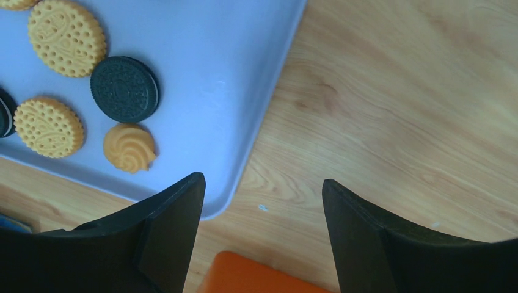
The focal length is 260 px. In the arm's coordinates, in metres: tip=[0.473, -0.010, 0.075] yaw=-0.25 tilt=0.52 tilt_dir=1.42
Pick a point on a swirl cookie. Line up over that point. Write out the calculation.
Swirl cookie: at (128, 144)
Spot straight below the gripper: (268, 147)
Offset right in the picture ≈ -0.105 m
Offset up in the picture ≈ 0.002 m
Picture right, in the arm's axes = (cos(yaw), sin(yaw)) = (cos(-0.25), sin(-0.25)) = (0.969, -0.247)
Picture up, in the arm's axes = (-sin(yaw), cos(yaw)) = (0.247, 0.969)
Move = offset right · picture right + offset up · picture up = -0.105 · (0.969, -0.247) + 0.002 · (0.247, 0.969) = (-0.101, 0.028) m
Target = tip + move = (0.473, -0.010) + (-0.101, 0.028) = (0.372, 0.018) m
Distance to move = √((-0.101)² + 0.028²) = 0.105 m
Already lined up (within 0.02 m)? 0.105 ≥ 0.02, so no
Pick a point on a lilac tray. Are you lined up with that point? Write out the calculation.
Lilac tray: at (211, 44)
Spot straight below the gripper: (268, 147)
Offset right in the picture ≈ -0.038 m
Offset up in the picture ≈ 0.074 m
Picture right, in the arm's axes = (cos(yaw), sin(yaw)) = (cos(-0.25), sin(-0.25)) = (0.969, -0.247)
Picture up, in the arm's axes = (-sin(yaw), cos(yaw)) = (0.247, 0.969)
Move = offset right · picture right + offset up · picture up = -0.038 · (0.969, -0.247) + 0.074 · (0.247, 0.969) = (-0.019, 0.081) m
Target = tip + move = (0.473, -0.010) + (-0.019, 0.081) = (0.454, 0.071) m
Distance to move = √((-0.019)² + 0.081²) = 0.083 m
Lined up (within 0.02 m)? 0.083 ≥ 0.02, so no
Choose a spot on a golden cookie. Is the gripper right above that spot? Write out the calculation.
Golden cookie: at (47, 123)
Spot straight below the gripper: (268, 147)
Offset right in the picture ≈ -0.165 m
Offset up in the picture ≈ 0.018 m
Picture right, in the arm's axes = (cos(yaw), sin(yaw)) = (cos(-0.25), sin(-0.25)) = (0.969, -0.247)
Picture up, in the arm's axes = (-sin(yaw), cos(yaw)) = (0.247, 0.969)
Move = offset right · picture right + offset up · picture up = -0.165 · (0.969, -0.247) + 0.018 · (0.247, 0.969) = (-0.155, 0.058) m
Target = tip + move = (0.473, -0.010) + (-0.155, 0.058) = (0.318, 0.048) m
Distance to move = √((-0.155)² + 0.058²) = 0.165 m
Lined up (within 0.02 m)? 0.165 ≥ 0.02, so no
